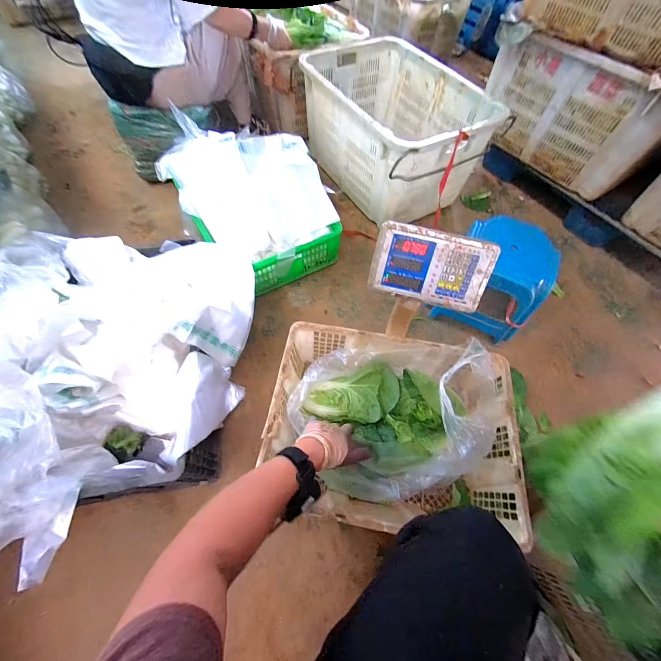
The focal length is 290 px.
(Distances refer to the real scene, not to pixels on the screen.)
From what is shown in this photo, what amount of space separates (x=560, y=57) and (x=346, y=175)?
0.725m

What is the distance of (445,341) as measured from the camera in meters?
0.939

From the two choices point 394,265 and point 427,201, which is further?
point 427,201

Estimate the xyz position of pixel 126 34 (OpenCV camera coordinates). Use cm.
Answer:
(-61.0, -88.5, 87.5)

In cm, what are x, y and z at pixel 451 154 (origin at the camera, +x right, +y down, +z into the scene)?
(37.3, -54.1, 90.1)

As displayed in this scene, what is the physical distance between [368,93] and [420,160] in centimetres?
69.0

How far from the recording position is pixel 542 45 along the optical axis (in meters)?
0.918

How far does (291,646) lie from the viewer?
574mm

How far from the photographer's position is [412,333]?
0.964 meters

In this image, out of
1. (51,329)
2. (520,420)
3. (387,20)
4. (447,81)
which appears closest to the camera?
(51,329)

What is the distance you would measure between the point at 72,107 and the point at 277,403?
1.860 m

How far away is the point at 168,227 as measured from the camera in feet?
3.639

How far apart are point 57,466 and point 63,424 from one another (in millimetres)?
104

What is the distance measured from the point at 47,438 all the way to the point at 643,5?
5.417 feet

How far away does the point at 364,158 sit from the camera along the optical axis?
0.987 meters

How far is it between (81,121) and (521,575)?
213.9cm

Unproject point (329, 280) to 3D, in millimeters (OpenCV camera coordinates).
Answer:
(-2, -178, 1036)

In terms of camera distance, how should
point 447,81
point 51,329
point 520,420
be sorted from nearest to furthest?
point 51,329 < point 520,420 < point 447,81

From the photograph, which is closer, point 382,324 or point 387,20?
point 382,324

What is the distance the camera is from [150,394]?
0.639m

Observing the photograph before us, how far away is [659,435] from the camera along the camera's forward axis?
0.760ft

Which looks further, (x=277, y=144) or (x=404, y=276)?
(x=277, y=144)

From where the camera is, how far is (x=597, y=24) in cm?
82.7
